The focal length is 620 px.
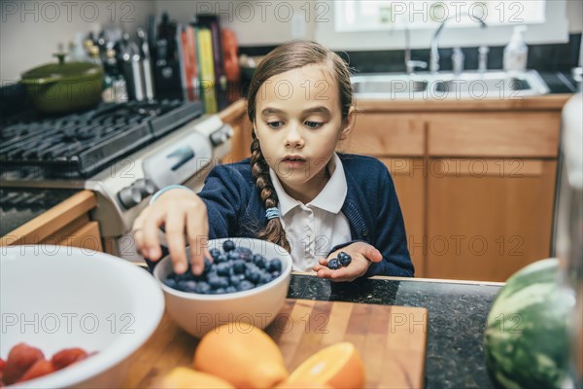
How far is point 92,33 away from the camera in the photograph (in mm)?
2545

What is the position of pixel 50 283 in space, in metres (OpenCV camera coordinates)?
(-0.28, 0.10, 0.71)

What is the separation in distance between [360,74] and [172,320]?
2332 millimetres

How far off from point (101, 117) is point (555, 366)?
70.3 inches

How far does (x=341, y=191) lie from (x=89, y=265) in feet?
2.04

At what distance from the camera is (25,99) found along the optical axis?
86.9 inches

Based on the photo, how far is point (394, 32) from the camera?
9.59 feet

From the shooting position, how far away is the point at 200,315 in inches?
26.8

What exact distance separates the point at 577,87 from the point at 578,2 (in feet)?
1.99

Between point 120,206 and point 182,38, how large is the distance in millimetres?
1450

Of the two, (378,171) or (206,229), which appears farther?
(378,171)

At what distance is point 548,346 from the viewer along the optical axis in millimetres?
543

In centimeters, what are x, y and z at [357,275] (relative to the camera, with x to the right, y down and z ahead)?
(9, 11, 87)

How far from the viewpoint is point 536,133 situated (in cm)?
225

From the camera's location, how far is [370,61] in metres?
2.96

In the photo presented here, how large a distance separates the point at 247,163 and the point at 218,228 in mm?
233

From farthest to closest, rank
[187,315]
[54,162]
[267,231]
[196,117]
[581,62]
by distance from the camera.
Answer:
[581,62] > [196,117] > [54,162] > [267,231] > [187,315]

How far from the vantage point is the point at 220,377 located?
0.60 m

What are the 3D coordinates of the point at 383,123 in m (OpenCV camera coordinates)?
(0.35, -0.27, 2.37)

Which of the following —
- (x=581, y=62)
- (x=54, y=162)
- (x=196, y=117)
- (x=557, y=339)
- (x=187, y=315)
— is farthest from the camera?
(x=581, y=62)

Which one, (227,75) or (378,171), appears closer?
(378,171)

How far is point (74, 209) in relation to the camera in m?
1.38

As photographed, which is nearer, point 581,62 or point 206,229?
point 206,229
